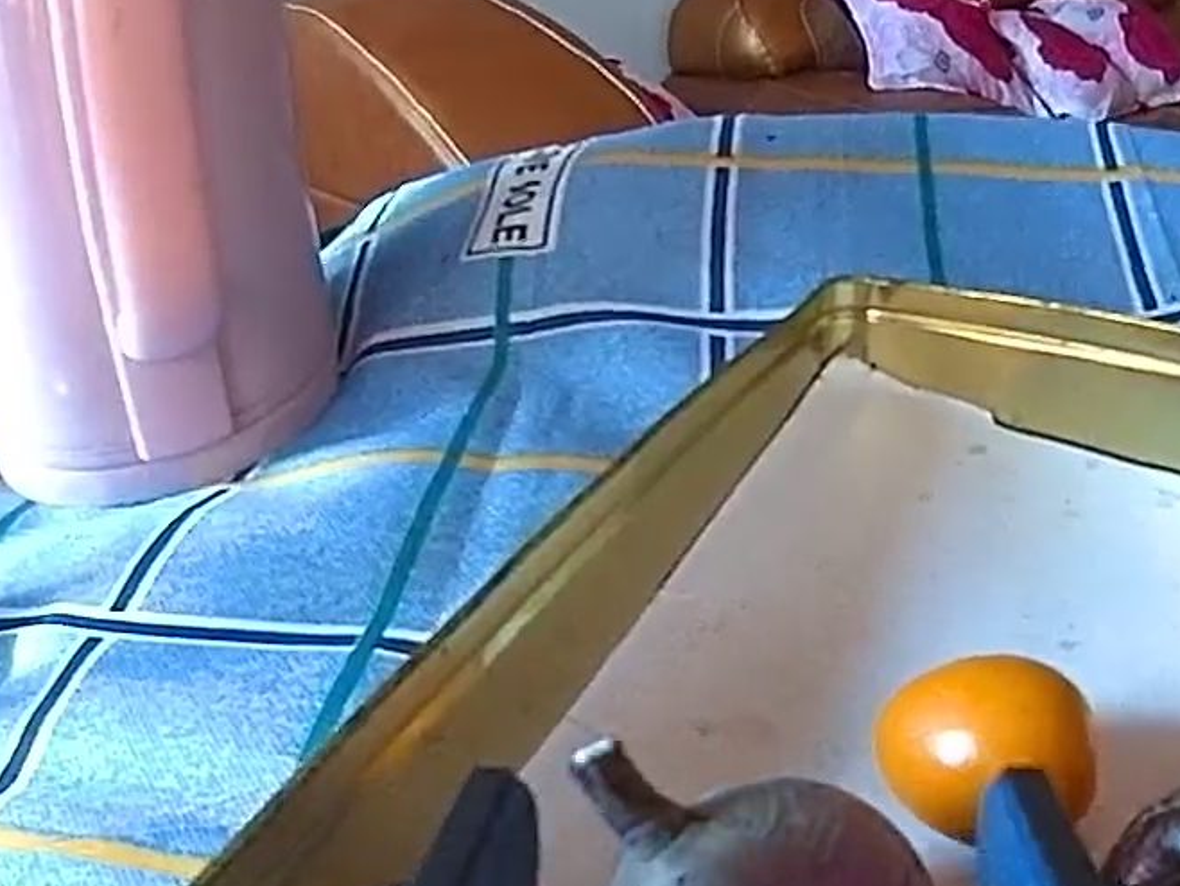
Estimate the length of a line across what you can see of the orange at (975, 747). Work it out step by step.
Actual size ≈ 3.8 cm
Opposite edges: (878, 769), (1090, 723)
Size in the image = √((1090 − 878)² + (769 − 723)²) = 217 px
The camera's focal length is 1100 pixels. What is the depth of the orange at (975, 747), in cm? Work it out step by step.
Depth = focal length × actual size ÷ size in the image = 1100 × 3.8 ÷ 217 = 19.3 cm
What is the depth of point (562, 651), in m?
0.22
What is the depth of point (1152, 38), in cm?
272.2
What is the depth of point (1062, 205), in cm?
39.8
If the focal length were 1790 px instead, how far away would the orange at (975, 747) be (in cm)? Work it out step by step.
Depth = focal length × actual size ÷ size in the image = 1790 × 3.8 ÷ 217 = 31.3 cm
